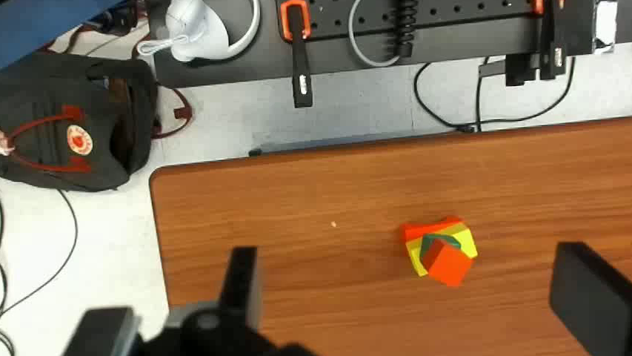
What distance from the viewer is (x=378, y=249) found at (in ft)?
1.938

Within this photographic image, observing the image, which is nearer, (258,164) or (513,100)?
(258,164)

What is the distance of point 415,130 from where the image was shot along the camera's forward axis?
1378 millimetres

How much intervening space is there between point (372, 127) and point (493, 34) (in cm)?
78.5

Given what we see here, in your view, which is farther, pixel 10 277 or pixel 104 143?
pixel 10 277

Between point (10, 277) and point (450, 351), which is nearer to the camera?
point (450, 351)

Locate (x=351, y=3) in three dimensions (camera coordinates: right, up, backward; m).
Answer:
(0.038, 0.185, -0.586)

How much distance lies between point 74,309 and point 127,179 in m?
0.432

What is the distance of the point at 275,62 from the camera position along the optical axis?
0.618 meters

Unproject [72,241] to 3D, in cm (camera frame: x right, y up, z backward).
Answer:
(-62.1, -16.3, -138.7)

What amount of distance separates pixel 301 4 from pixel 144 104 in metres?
0.790

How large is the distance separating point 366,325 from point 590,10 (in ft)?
1.345

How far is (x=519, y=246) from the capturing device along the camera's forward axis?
0.590 metres

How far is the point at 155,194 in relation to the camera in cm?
58.4

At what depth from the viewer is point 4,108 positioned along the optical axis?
3.865ft

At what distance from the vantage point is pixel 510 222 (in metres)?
0.587

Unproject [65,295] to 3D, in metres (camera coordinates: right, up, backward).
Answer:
(-0.654, -0.308, -1.410)

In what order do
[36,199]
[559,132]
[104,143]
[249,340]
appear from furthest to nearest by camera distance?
[36,199] → [104,143] → [559,132] → [249,340]

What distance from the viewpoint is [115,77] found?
4.034 ft

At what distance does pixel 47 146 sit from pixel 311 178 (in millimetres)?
849

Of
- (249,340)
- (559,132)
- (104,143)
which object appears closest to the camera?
(249,340)

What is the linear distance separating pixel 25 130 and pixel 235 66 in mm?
781

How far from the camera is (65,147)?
119.7 centimetres
